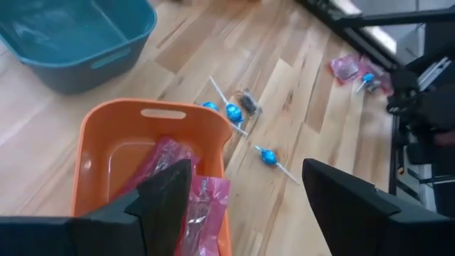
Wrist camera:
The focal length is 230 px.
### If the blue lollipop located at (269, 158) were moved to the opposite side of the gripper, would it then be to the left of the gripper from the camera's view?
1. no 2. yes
2. yes

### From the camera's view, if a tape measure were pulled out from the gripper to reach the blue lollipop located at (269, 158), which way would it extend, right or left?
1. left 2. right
2. right

